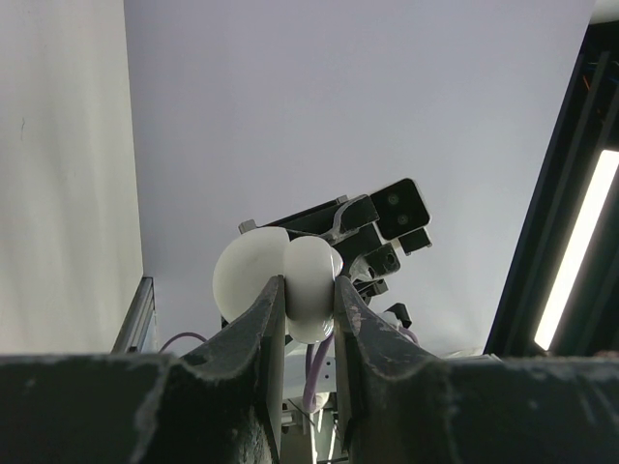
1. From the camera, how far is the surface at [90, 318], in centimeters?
Roughly 42.5cm
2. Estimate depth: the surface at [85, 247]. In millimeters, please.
Roughly 408mm
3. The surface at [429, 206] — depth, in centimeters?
Roughly 89.6cm
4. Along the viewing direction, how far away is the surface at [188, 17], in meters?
Roughly 0.638m
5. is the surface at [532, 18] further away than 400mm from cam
Yes
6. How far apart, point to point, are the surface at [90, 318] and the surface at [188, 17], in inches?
Roughly 20.2in
